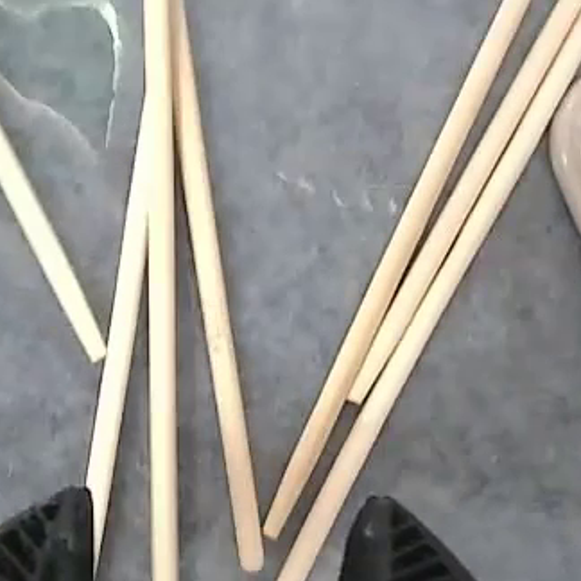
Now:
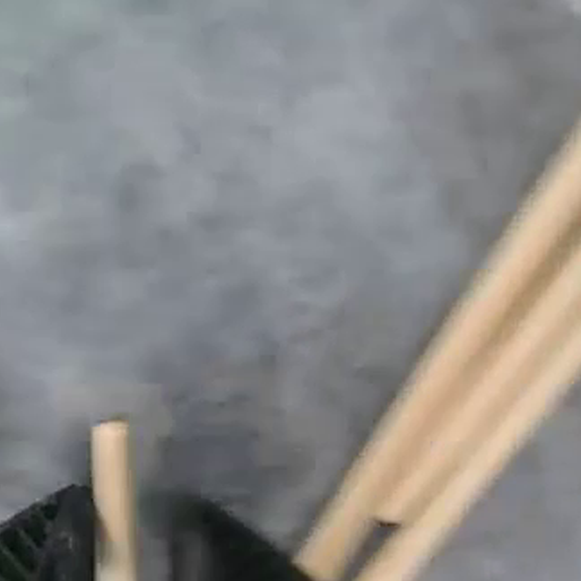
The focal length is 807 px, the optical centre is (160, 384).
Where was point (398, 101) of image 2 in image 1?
[329, 167]
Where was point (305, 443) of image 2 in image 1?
[290, 363]
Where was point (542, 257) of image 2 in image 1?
[409, 247]
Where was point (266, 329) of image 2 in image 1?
[266, 288]
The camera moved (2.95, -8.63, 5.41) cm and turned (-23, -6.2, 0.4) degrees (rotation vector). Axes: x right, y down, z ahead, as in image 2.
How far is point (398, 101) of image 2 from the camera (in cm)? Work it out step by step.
Match in image 1: (329, 167)
Lens distortion: small
Corrected for the turn = (329, 167) rotated by (23, 6.2, -0.4) degrees = (472, -266)
Disparity in y = -266 - 101 = -367 px
Pixels from centre = -266 - 384 = -650 px
Depth = (focal length × move down - pixels from centre × move ahead) / disparity = (807 × (-8.63) - (-650) × 5.41) / (-367) = (-6964.41 - (-3516.5)) / (-367) = -3447.91 / (-367) = 9.4 cm
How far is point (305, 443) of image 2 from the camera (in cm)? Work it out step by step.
Match in image 1: (290, 363)
Lens distortion: small
Corrected for the turn = (290, 363) rotated by (23, 6.2, -0.4) degrees = (399, 9)
Disparity in y = 9 - 443 = -434 px
Pixels from centre = 9 - 384 = -375 px
Depth = (focal length × move down - pixels from centre × move ahead) / disparity = (807 × (-8.63) - (-375) × 5.41) / (-434) = (-6964.41 - (-2028.75)) / (-434) = -4935.66 / (-434) = 11.4 cm
